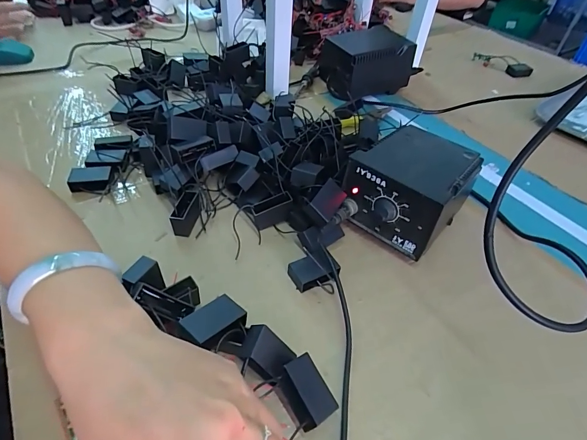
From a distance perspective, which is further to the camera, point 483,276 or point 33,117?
point 33,117

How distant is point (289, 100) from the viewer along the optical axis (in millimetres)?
559

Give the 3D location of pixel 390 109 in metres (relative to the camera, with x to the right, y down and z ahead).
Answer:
(0.174, -0.198, 0.634)

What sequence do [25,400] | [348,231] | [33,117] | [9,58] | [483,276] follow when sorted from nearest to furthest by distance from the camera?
1. [25,400]
2. [483,276]
3. [348,231]
4. [33,117]
5. [9,58]

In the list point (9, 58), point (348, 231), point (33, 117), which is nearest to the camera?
point (348, 231)

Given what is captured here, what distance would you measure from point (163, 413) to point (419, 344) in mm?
246

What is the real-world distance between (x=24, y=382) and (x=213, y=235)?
0.209 m

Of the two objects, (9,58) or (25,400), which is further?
(9,58)

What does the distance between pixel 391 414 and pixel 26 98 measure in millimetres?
711

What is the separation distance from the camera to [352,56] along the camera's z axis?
616 mm

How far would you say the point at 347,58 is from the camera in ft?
2.070

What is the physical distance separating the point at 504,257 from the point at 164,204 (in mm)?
435

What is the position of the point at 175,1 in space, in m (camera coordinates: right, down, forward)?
(-0.313, -0.578, 0.939)

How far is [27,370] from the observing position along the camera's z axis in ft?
0.968

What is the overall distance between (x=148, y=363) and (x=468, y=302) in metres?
0.311

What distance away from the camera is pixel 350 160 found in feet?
1.262

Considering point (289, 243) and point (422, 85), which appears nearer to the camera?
point (289, 243)

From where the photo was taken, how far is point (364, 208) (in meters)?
0.403

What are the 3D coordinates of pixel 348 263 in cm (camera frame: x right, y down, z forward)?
(6.2, 4.9, 39.8)

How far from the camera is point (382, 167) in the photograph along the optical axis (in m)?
0.375

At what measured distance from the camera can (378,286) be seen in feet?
1.244

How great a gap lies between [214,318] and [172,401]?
11.4 centimetres

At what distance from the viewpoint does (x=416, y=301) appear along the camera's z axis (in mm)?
369
